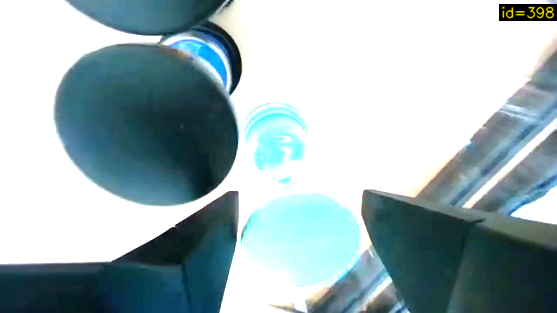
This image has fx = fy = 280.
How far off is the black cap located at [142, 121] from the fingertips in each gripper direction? You'd move 44 mm to the left, 39 mm up and 28 mm back.
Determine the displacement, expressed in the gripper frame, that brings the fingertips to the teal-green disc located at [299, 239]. 3 mm to the left, 4 mm down and 16 mm back from the fingertips.
